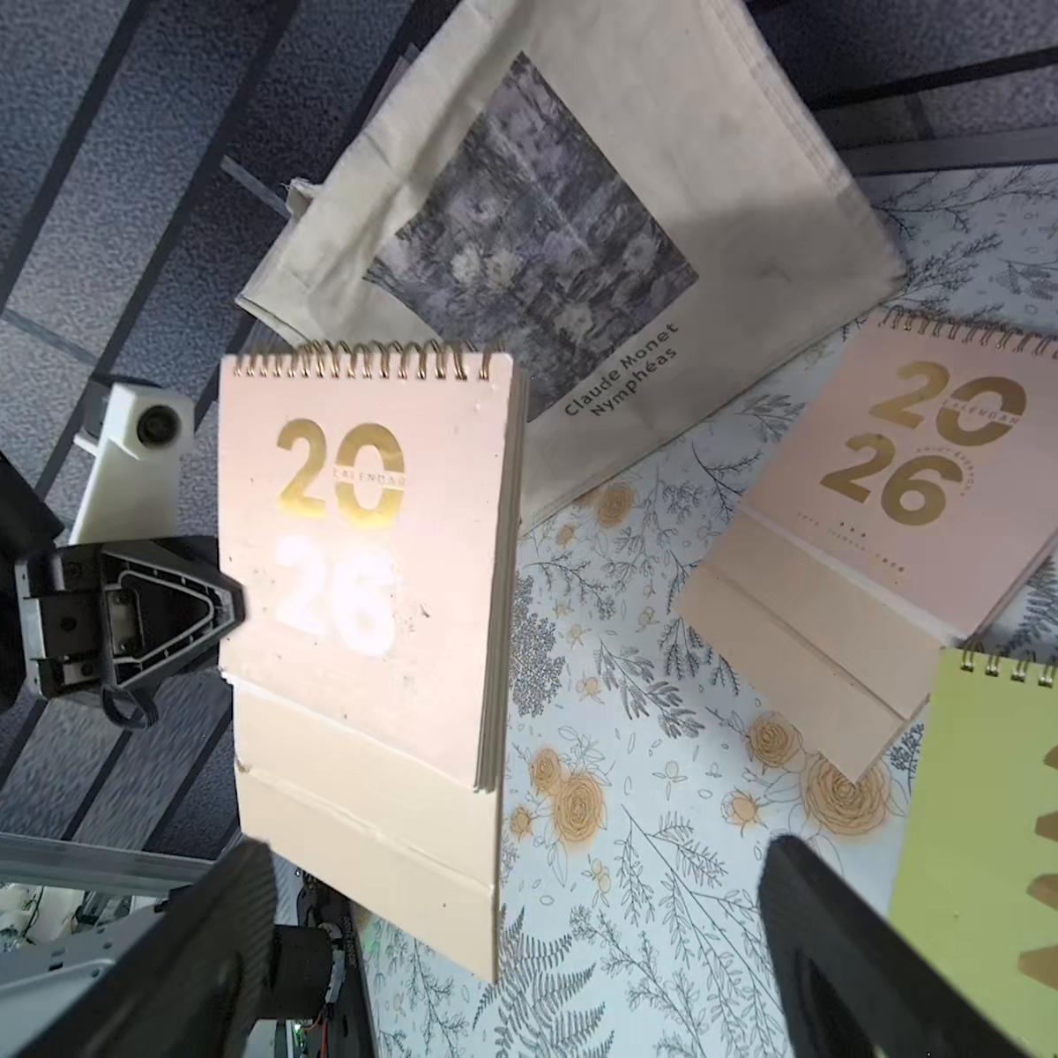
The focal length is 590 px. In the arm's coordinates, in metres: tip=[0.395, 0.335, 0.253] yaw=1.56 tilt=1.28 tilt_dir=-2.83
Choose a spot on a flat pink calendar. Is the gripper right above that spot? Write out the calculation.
Flat pink calendar: pixel (937, 512)
Going straight down, the gripper lands at: (973, 971)
Error right in the image ≈ 0.059 m, ignoring height (the point only appears left of the landing spot because of the viewpoint)
Error up in the image ≈ 0.174 m
Image right, in the arm's axes = (cos(yaw), sin(yaw)) = (cos(1.56), sin(1.56)) = (0.011, 1.000)
Image up, in the arm's axes = (-sin(yaw), cos(yaw)) = (-1.000, 0.011)
Move = error right · image right + error up · image up = 0.059 · (0.011, 1.000) + 0.174 · (-1.000, 0.011) = (-0.173, 0.061) m
New position = tip + move = (0.395, 0.335) + (-0.173, 0.061) = (0.222, 0.396) m
Distance to move = √((-0.173)² + 0.061²) = 0.183 m
Lined up (within 0.02 m)? 0.183 ≥ 0.02, so no
